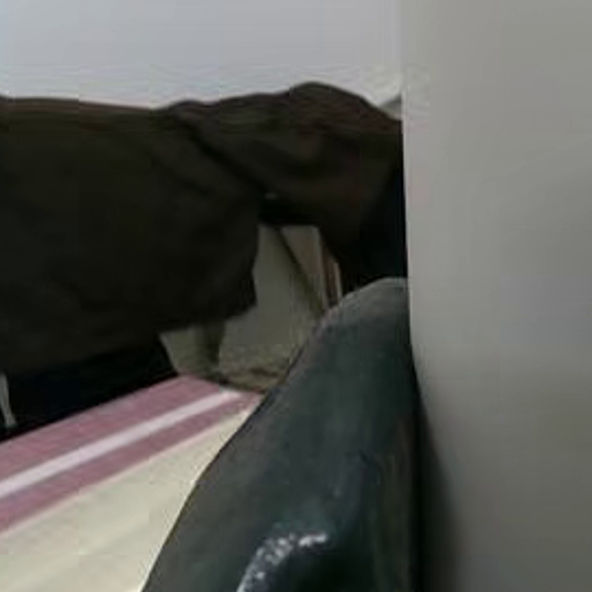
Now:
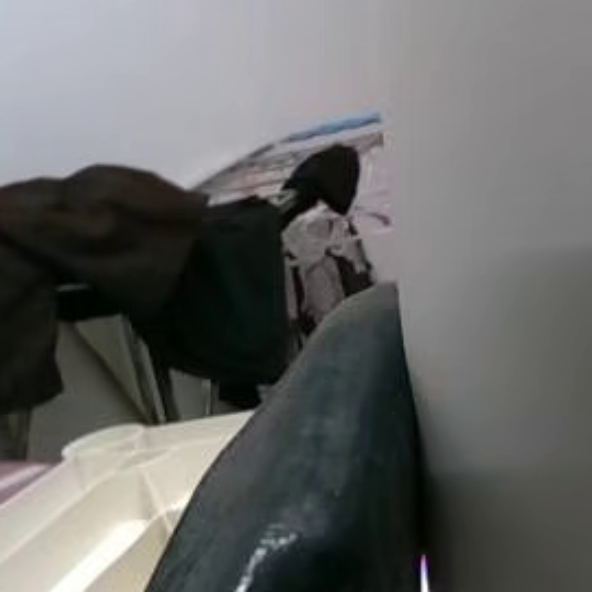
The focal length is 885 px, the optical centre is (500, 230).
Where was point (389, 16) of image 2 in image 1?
moved
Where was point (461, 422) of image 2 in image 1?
moved
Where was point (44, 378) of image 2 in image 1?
[240, 291]
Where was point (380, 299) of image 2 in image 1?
on the gripper
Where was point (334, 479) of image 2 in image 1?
on the gripper
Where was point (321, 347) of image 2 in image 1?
on the gripper
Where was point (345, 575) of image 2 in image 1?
on the gripper
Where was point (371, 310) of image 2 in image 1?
on the gripper
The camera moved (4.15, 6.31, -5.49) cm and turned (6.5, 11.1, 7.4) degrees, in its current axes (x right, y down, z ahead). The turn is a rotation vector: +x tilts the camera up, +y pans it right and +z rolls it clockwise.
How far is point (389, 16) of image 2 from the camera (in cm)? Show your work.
Same point in image 1: it moved, so can't triangulate
Depth by eye ≈ 6.9 cm
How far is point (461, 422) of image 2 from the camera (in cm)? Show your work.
Same point in image 1: it moved, so can't triangulate
Depth by eye ≈ 7.0 cm
